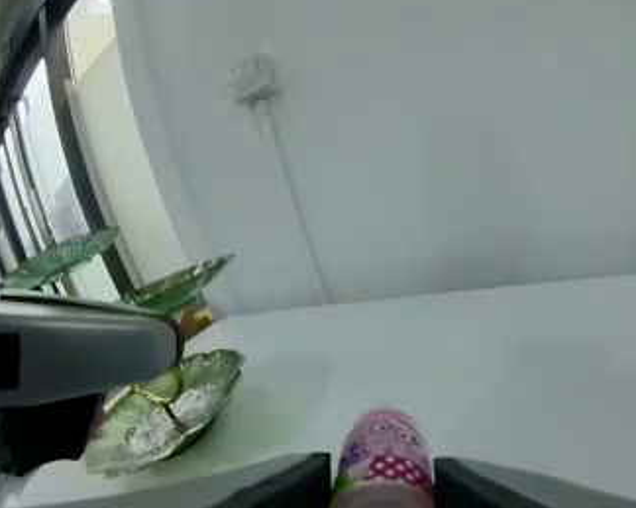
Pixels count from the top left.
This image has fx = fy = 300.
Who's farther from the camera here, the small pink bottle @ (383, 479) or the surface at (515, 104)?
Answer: the surface at (515, 104)
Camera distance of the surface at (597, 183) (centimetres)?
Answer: 40.2 cm
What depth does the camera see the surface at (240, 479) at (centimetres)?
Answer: 7.4 cm
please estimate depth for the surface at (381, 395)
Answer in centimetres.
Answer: 28.4 cm
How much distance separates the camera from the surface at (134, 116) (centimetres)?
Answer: 75.8 cm
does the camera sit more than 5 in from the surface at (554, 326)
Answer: yes
